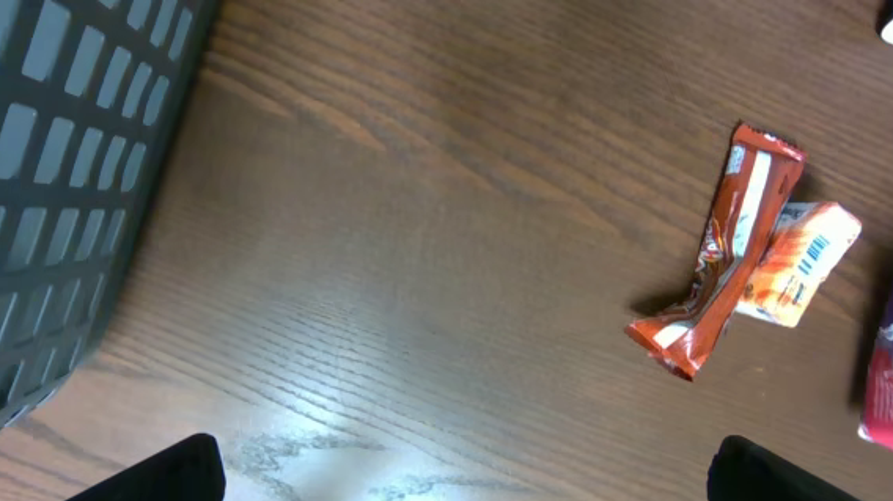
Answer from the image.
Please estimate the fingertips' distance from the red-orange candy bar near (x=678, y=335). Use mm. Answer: Around 254 mm to the red-orange candy bar near (x=678, y=335).
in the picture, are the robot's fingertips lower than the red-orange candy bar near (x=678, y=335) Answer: Yes.
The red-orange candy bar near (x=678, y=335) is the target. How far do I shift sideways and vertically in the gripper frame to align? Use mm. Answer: To line the gripper up with the red-orange candy bar near (x=678, y=335) in its own frame, it should move 132 mm to the right and 93 mm down.
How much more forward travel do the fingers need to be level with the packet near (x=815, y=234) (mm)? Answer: 208 mm forward.
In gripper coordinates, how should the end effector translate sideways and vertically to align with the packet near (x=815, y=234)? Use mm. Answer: In the gripper's own frame, pointing the fingers straight at the packet near (x=815, y=234) calls for a shift of 205 mm to the right and 32 mm down.
